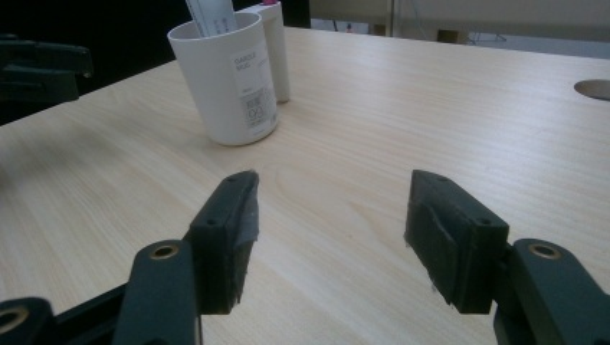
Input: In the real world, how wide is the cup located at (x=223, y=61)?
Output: Approximately 0.068 meters.
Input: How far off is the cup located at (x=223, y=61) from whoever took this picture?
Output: I'd estimate 0.231 meters.
